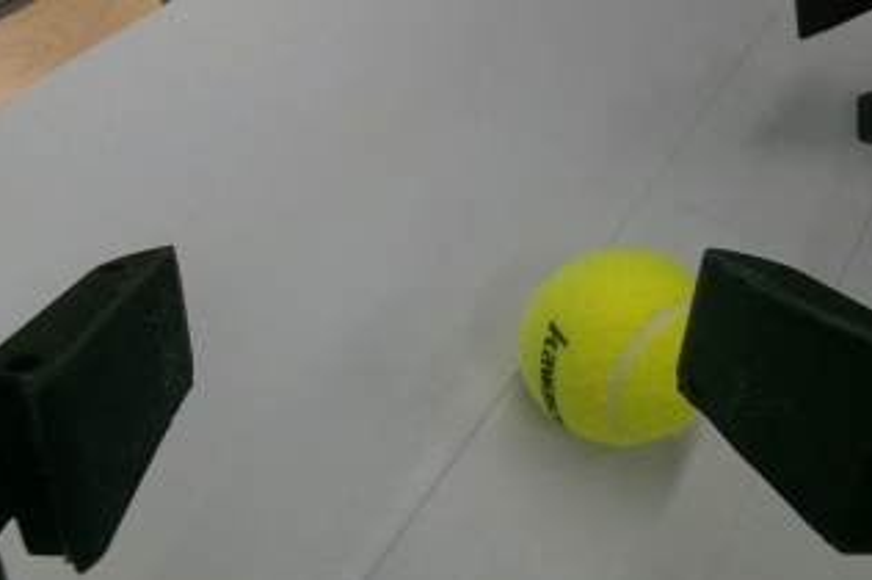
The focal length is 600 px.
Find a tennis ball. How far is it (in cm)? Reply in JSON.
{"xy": [605, 316], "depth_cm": 17.9}
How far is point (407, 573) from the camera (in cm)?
19.7
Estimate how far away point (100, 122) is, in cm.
30.8
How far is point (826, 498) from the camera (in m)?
0.073
